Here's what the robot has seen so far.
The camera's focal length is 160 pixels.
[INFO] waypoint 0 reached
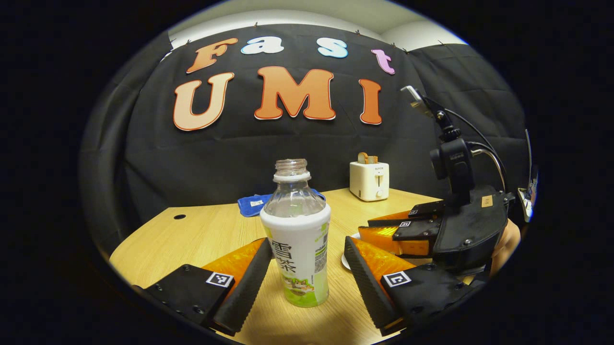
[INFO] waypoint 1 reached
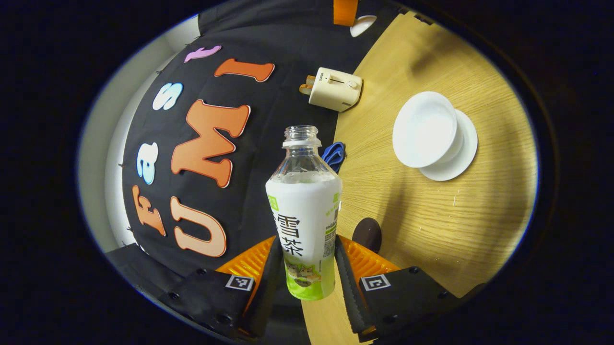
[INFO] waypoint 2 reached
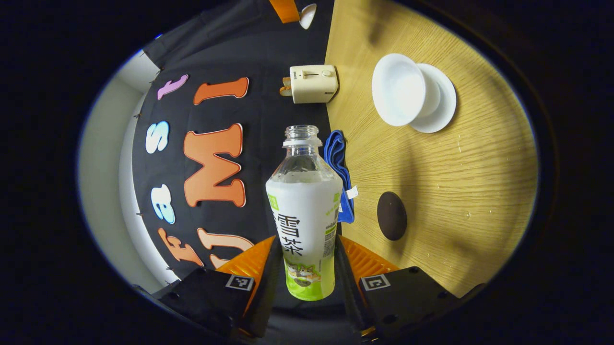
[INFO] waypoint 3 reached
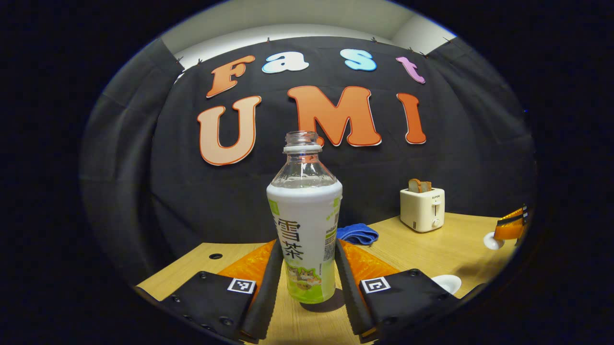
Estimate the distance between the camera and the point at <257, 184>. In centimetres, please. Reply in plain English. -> It's about 52.9 centimetres away.
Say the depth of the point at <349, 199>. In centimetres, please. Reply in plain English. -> Looks like 57.0 centimetres.
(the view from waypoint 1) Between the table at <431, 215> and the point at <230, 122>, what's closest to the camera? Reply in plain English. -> The table at <431, 215> sits closer.
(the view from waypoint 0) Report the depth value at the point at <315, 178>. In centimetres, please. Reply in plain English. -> I'd estimate 71.7 centimetres.
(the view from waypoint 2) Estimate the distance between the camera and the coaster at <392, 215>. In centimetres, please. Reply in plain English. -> I'd say 21.6 centimetres.
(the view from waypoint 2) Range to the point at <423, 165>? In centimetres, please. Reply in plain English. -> Estimated at 14.1 centimetres.
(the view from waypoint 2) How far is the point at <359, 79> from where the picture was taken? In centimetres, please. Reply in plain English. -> The point at <359, 79> sits about 26.8 centimetres away.
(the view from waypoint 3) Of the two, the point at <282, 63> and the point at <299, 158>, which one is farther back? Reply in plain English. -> It would be the point at <282, 63>.
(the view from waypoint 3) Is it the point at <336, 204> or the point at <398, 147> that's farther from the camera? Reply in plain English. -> the point at <398, 147>
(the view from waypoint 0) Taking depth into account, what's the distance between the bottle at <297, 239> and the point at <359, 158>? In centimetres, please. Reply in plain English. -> They're about 63.2 centimetres apart.
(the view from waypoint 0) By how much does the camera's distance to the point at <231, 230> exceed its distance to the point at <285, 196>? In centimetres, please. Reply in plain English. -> The point at <231, 230> is 24.7 centimetres farther back.
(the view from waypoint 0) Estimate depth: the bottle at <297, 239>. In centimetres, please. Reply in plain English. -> Estimated at 10.4 centimetres.
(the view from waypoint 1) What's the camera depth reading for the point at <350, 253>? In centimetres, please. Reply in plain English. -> The depth is 10.1 centimetres.
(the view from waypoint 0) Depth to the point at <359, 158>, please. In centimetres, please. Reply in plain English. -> That's 66.9 centimetres.
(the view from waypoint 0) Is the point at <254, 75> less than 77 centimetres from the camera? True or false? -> True.
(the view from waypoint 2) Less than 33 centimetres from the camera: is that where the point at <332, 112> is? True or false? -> False.
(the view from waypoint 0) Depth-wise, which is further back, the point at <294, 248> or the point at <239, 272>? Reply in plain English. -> Farther: the point at <294, 248>
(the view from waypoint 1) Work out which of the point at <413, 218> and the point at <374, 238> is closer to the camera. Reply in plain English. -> The point at <413, 218> is closest.
